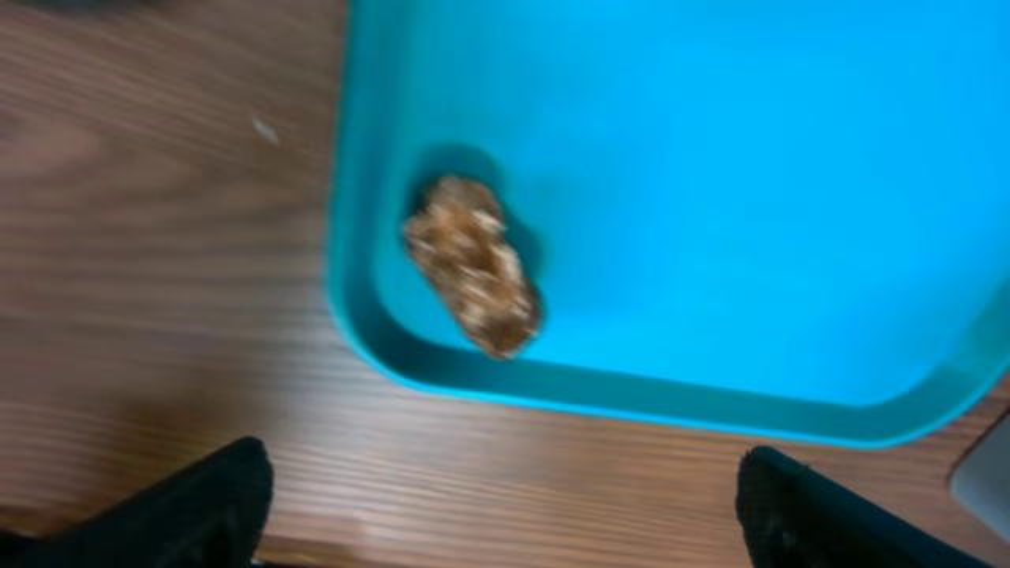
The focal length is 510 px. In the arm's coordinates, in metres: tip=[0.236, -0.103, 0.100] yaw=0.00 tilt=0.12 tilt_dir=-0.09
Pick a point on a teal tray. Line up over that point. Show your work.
Teal tray: at (737, 155)
Going straight down, the gripper lands at: (472, 266)
Offset right in the image ≈ 0.101 m
Offset up in the image ≈ 0.032 m
Image right, in the arm's axes = (cos(yaw), sin(yaw)) = (cos(0.00), sin(0.00)) = (1.000, 0.000)
Image up, in the arm's axes = (-sin(yaw), cos(yaw)) = (0.000, 1.000)
Move = offset right × image right + offset up × image up = 0.101 × (1.000, 0.000) + 0.032 × (0.000, 1.000) = (0.101, 0.032) m
Target = tip + move = (0.236, -0.103) + (0.101, 0.032) = (0.337, -0.071) m
Length of the move = √(0.101² + 0.032²) = 0.106 m
Lined up before moving (within 0.02 m)? 0.106 ≥ 0.02, so no
